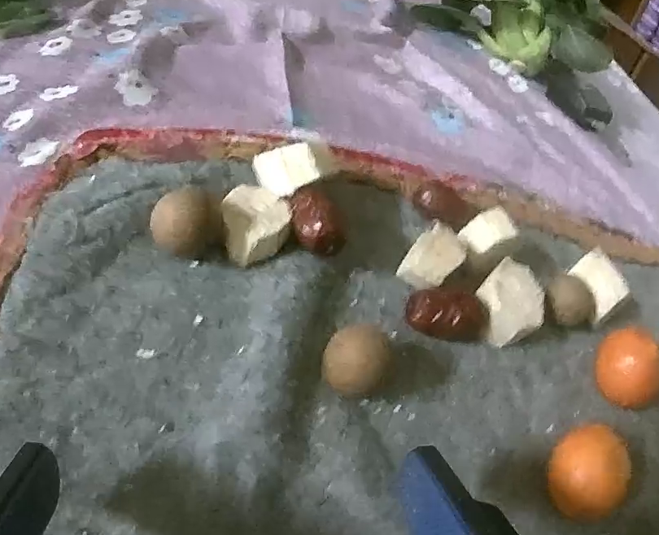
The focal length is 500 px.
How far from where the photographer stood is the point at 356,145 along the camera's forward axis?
239mm

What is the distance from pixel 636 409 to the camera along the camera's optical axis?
0.195m

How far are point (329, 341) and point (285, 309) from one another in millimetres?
18

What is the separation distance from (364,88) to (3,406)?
25.1 cm

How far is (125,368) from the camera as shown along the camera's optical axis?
0.136m

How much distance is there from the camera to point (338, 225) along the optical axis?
0.172 metres

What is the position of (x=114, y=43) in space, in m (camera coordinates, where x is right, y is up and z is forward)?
(-0.122, 0.140, 0.261)

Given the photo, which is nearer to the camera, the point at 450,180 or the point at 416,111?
the point at 450,180

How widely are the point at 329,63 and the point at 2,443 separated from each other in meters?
0.272

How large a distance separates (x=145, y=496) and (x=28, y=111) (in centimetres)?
19.2

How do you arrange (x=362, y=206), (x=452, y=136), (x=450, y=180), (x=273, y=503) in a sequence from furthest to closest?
(x=452, y=136)
(x=450, y=180)
(x=362, y=206)
(x=273, y=503)

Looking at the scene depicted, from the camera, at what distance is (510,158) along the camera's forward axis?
28.0cm

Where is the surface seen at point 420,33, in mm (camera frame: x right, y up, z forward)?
(83, 195, 385)

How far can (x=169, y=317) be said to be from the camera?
151mm

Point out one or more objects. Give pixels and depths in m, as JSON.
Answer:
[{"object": "purple flowered cloth", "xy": [153, 39], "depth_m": 0.269}, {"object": "grey mat", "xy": [153, 528], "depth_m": 0.110}]

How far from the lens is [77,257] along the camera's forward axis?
153mm

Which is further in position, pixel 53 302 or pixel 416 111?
pixel 416 111

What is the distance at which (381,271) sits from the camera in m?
0.191
